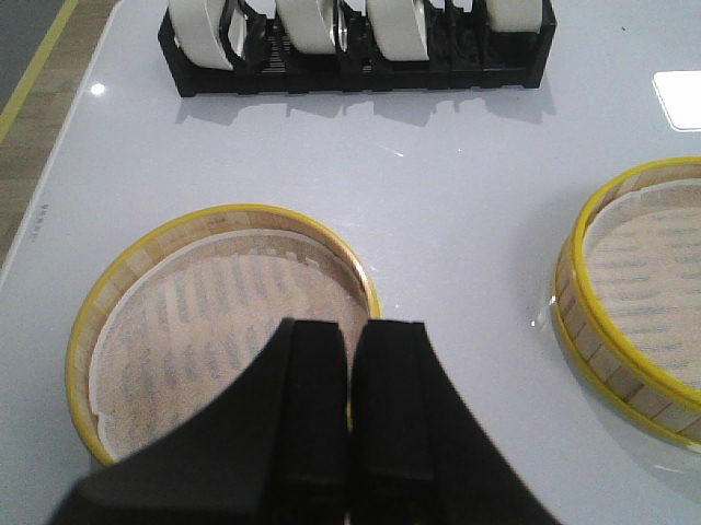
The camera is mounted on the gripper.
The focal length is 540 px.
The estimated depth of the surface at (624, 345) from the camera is 34.5 centimeters.
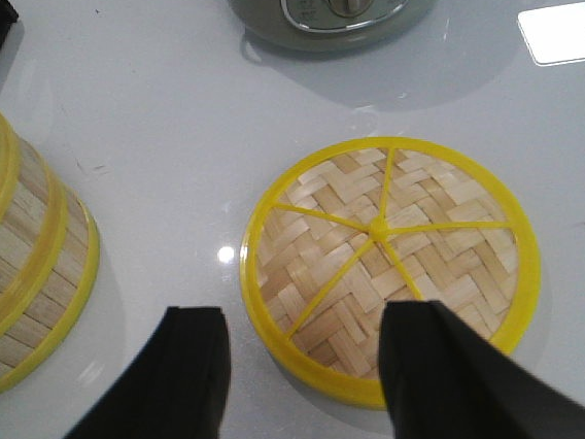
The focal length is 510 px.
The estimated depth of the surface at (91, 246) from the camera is 43.6 centimeters.
